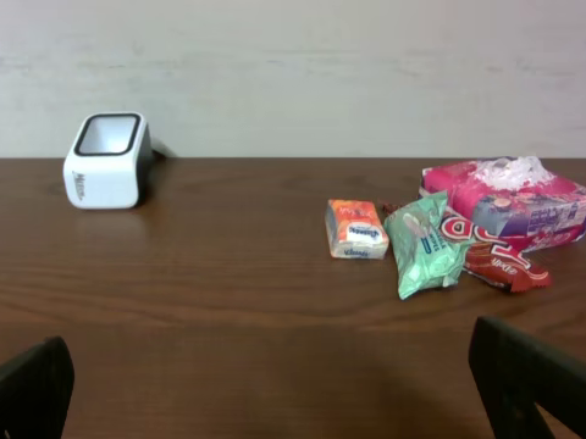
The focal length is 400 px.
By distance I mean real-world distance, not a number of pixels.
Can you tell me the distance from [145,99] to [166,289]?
316 mm

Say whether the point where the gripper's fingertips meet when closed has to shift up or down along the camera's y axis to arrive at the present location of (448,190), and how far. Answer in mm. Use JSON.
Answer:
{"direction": "up", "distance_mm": 65}

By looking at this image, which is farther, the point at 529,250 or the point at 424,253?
the point at 529,250

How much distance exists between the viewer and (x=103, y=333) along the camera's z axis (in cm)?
30.5

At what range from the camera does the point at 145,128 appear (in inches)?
19.02

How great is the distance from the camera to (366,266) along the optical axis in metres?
0.39

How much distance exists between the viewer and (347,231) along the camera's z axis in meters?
0.40

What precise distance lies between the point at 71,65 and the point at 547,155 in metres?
0.69

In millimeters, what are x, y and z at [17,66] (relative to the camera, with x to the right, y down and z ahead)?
(-384, -214, 517)

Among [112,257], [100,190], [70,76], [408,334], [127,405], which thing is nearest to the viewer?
[127,405]

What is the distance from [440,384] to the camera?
28.2cm

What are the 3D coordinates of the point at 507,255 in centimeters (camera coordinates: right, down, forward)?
(18.7, 3.2, 36.3)

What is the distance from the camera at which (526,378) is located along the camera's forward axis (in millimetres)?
78

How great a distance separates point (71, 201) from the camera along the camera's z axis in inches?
17.70

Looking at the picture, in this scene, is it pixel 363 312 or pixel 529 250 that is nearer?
pixel 363 312

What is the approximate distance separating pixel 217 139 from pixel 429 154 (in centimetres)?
30.9

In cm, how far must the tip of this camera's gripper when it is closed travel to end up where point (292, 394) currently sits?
19.4

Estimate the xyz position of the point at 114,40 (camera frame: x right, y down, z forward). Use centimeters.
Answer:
(-23.6, -23.6, 50.0)

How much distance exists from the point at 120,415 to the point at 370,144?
46.6 cm

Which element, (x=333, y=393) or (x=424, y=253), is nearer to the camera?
(x=333, y=393)

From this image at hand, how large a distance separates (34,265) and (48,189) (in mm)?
177

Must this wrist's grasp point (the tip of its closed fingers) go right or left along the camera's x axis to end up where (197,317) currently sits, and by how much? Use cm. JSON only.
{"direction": "left", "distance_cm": 7.2}

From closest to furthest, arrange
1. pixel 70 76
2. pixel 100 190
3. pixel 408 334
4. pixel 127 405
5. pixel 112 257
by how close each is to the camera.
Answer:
pixel 127 405 → pixel 408 334 → pixel 112 257 → pixel 100 190 → pixel 70 76

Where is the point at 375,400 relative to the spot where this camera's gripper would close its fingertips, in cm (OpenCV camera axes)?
(6.3, 8.7, 17.5)

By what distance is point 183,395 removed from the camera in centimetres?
26.4

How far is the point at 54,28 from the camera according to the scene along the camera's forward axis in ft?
1.61

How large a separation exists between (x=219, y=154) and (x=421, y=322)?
383 mm
